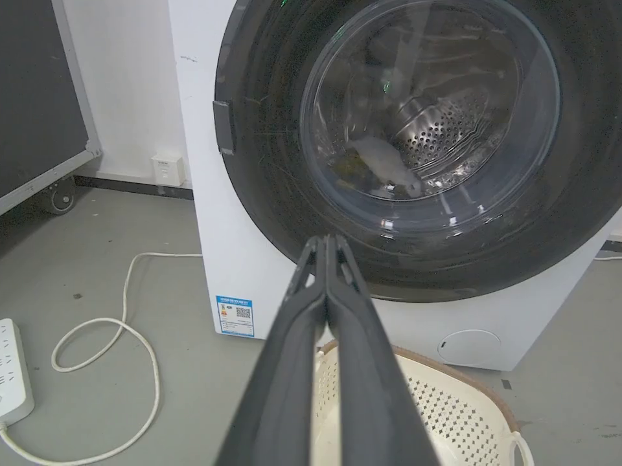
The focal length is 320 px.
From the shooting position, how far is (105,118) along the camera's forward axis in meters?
1.064

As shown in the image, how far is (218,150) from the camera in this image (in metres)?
0.435

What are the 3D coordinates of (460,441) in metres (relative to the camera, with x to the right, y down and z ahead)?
(0.249, 0.351, 0.513)

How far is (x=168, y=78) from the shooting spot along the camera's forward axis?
951 mm

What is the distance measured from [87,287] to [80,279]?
44 millimetres

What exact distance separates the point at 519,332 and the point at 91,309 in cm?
91.9

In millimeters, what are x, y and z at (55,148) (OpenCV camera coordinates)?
(-757, -251, 950)

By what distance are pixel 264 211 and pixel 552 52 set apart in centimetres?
38.6

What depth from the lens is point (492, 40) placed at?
33.0 cm

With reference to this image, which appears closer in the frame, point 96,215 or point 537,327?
point 537,327

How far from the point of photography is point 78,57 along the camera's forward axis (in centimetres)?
95.6

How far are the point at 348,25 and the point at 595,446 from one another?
81.7cm

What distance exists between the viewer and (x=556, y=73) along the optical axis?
31.6cm

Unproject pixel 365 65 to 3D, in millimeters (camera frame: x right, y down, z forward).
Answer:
(66, -206, 377)

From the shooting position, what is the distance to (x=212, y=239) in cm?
53.2

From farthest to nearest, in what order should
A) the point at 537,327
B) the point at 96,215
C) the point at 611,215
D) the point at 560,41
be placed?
1. the point at 96,215
2. the point at 537,327
3. the point at 611,215
4. the point at 560,41

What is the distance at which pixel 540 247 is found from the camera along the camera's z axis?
0.395m

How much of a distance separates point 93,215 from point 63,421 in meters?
0.726

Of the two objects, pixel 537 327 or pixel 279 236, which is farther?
pixel 537 327

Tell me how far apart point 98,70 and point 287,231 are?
942 millimetres

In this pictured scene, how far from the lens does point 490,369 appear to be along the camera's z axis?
66.3cm

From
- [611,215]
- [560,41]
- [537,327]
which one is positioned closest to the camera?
[560,41]

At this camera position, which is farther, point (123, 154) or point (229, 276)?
point (123, 154)
